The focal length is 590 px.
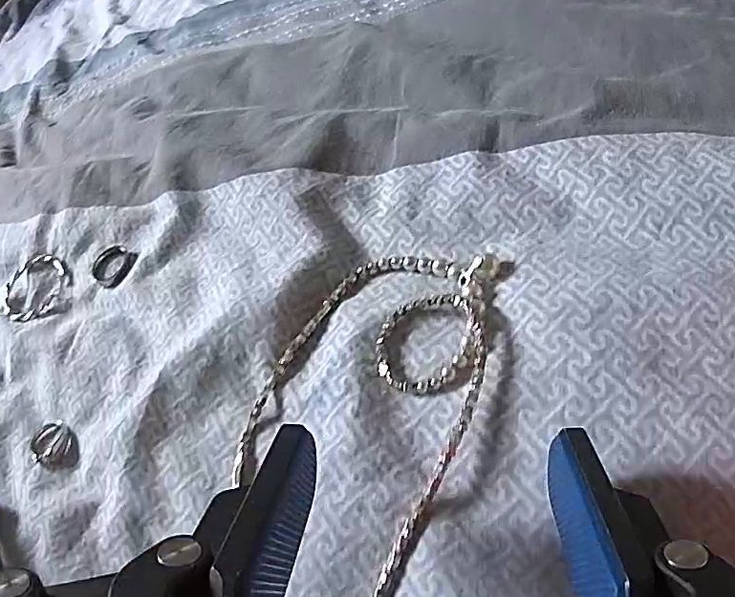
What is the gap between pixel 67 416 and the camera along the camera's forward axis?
0.663 ft

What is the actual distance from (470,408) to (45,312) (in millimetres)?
203

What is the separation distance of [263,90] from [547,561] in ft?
0.876

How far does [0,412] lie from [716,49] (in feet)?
1.121

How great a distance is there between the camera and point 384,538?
0.135 m

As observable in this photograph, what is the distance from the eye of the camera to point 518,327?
158 millimetres

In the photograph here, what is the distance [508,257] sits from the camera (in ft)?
0.571

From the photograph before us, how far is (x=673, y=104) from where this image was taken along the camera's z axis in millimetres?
189

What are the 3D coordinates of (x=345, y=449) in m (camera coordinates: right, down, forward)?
(-0.006, 0.040, 0.154)

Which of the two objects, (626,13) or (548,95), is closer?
(548,95)

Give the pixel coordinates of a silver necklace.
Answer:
(446, 472)

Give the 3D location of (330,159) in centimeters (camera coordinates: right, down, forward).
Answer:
(-1.6, -5.6, 23.5)

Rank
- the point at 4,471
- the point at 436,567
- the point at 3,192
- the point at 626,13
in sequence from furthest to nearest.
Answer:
the point at 3,192 > the point at 626,13 > the point at 4,471 > the point at 436,567

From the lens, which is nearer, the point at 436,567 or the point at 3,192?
the point at 436,567

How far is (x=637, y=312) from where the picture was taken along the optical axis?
14.6 centimetres

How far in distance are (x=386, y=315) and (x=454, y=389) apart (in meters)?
0.034

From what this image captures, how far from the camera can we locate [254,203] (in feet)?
0.759

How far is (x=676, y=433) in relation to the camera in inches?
4.85
